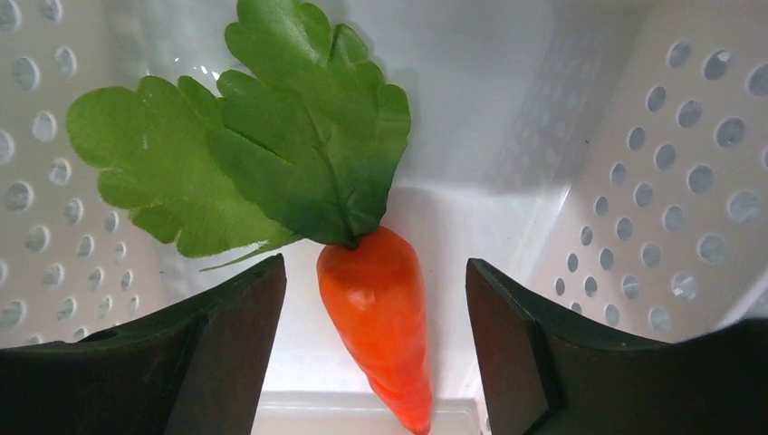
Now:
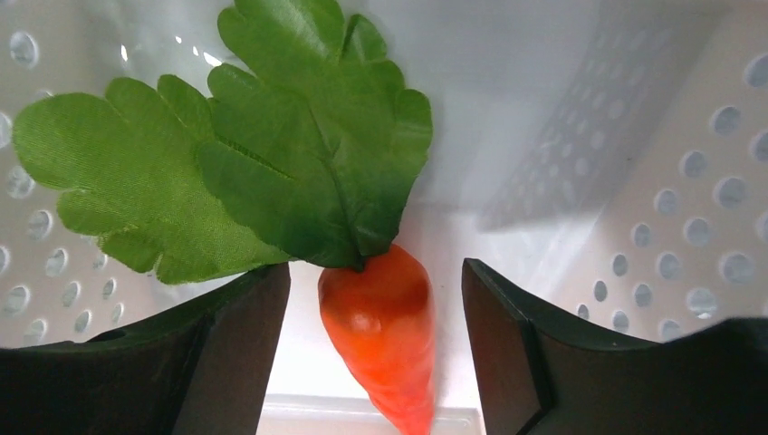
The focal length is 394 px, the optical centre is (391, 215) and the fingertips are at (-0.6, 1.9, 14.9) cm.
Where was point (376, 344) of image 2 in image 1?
[370, 318]
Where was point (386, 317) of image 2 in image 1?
[378, 292]
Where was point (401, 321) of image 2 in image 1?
[392, 292]
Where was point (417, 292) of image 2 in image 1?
[407, 270]
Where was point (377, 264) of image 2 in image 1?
[368, 242]
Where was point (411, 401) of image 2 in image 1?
[407, 380]
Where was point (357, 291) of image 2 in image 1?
[351, 266]
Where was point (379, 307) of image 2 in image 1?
[371, 282]
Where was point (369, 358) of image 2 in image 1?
[365, 330]
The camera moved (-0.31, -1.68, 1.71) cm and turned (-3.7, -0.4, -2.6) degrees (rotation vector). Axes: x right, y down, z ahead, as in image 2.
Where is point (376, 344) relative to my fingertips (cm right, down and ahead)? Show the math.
Match in image 1: (370, 318)
Lens distortion: small
With the camera's turn undone = (370, 318) rotated by (3.7, 0.4, 2.6) degrees = (369, 290)
Shift in y = 290 - 344 = -54 px
Pixels from centre = 290 - 215 = 75 px
Depth = (focal length * move down - pixels from centre * move ahead) / shift = (394 * (-1.68) - 75 * 1.71) / (-54) = (-661.92 - 128.25) / (-54) = -790.17 / (-54) = 14.6 cm
Right of the camera = (x - centre x) * depth / focal length = (376 - 391) * 14.6 / 394 = -0.6 cm
Down from the camera = (y - centre y) * depth / focal length = (344 - 215) * 14.6 / 394 = 4.8 cm
Offset = (right, down, depth) - fingertips = (-0.6, 4.8, 14.6) - (-0.6, 1.9, 14.9) = (0.0, 2.9, -0.3) cm
Between the fingers? maybe
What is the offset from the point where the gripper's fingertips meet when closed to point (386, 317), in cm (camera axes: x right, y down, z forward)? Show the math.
Match in image 1: (378, 292)
Lens distortion: small
With the camera's turn undone = (378, 292) rotated by (3.7, 0.4, 2.6) degrees = (378, 265)
Shift in y = 265 - 317 = -52 px
Pixels from centre = 265 - 215 = 50 px
Depth = (focal length * move down - pixels from centre * move ahead) / shift = (394 * (-1.68) - 50 * 1.71) / (-52) = (-661.92 - 85.5) / (-52) = -747.42 / (-52) = 14.4 cm
Right of the camera = (x - centre x) * depth / focal length = (386 - 391) * 14.4 / 394 = -0.2 cm
Down from the camera = (y - centre y) * depth / focal length = (317 - 215) * 14.4 / 394 = 3.7 cm
Offset = (right, down, depth) - fingertips = (-0.2, 3.7, 14.4) - (-0.6, 1.9, 14.9) = (0.4, 1.8, -0.5) cm
Between the fingers? yes
